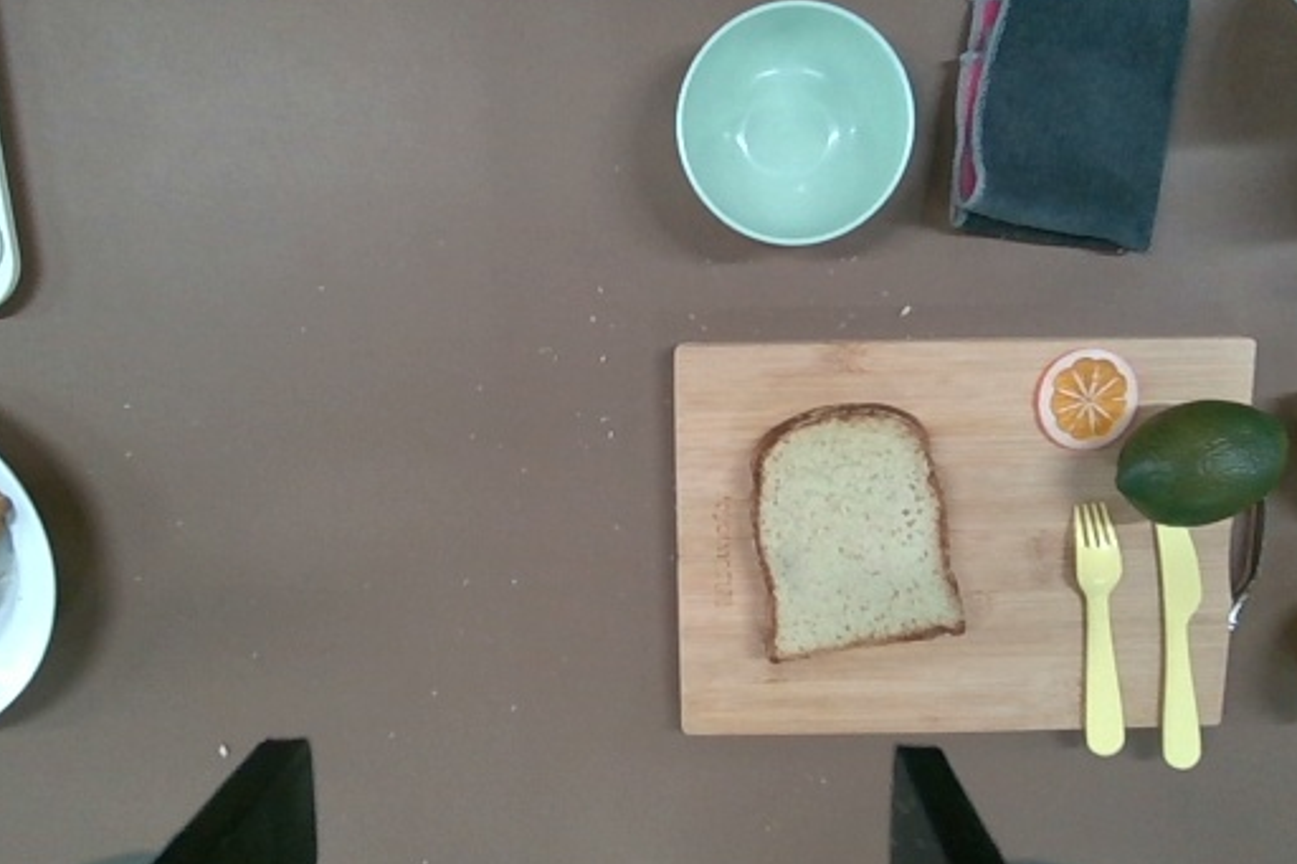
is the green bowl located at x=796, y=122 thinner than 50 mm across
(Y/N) N
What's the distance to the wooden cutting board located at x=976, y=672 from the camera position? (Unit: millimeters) 587 mm
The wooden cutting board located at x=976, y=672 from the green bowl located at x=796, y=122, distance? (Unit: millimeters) 339 mm
